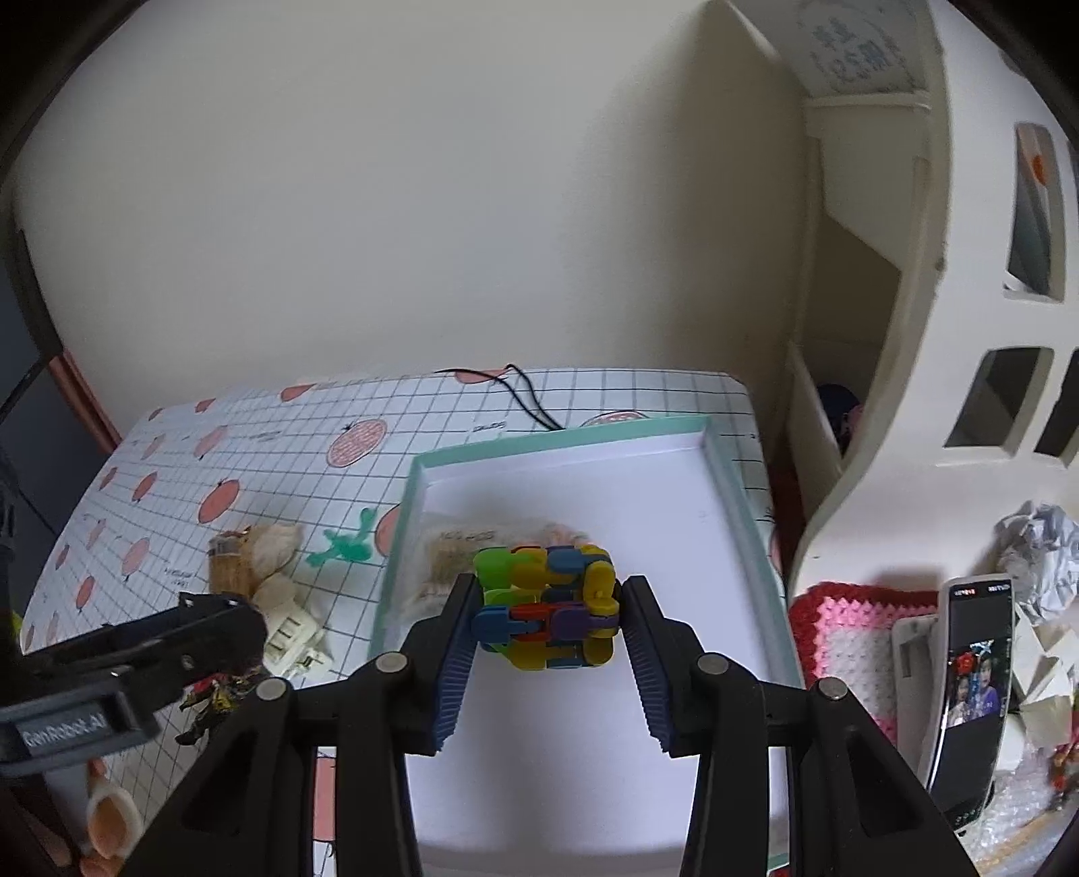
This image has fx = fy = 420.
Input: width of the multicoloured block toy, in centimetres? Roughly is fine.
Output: 4
